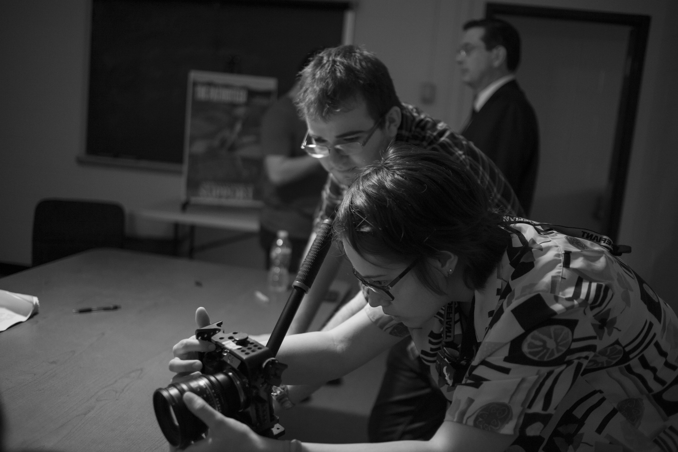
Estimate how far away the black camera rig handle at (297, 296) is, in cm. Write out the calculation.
Edges: (331, 221), (270, 352)
True span ~ 29.6 cm
Span in pixels = sqrt((331 - 270)**2 + (352 - 221)**2) = 145 px
Focal length ~ 540 px
Depth = focal length * true span / span in pixels = 540 * 29.6 / 145 = 110.2 cm
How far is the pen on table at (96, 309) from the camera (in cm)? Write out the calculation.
Edges: (73, 311), (120, 306)
True span ~ 14.3 cm
Span in pixels = sqrt((120 - 73)**2 + (311 - 306)**2) = 47 px
Depth = focal length * true span / span in pixels = 540 * 14.3 / 47 = 164.3 cm
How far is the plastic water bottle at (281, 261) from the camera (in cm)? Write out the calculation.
Edges: (283, 230), (276, 292)
True span ~ 29.6 cm
Span in pixels = sqrt((283 - 276)**2 + (292 - 230)**2) = 62 px
Depth = focal length * true span / span in pixels = 540 * 29.6 / 62 = 257.8 cm
